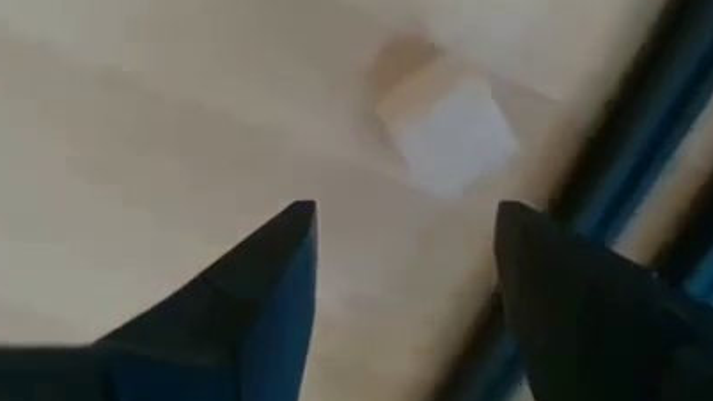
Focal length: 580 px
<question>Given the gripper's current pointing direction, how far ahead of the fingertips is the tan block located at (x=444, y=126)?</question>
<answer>6.0 centimeters.</answer>
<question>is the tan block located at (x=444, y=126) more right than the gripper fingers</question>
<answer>Yep.</answer>
